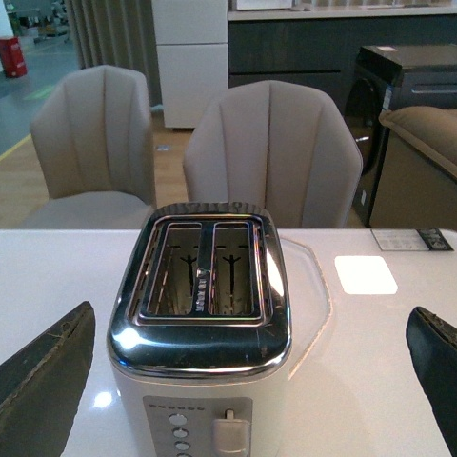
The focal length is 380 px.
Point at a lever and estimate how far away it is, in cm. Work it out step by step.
Location: (230, 432)
Endpoints: (212, 433), (250, 433)
Size in pixels = 250 − 212 = 38 px
Real size ≈ 3.1 cm
Depth = focal length × real size ÷ size in pixels = 380 × 3.1 ÷ 38 = 31.0 cm
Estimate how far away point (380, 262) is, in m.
0.68
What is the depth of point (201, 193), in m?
1.07
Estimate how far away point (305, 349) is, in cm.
51.3
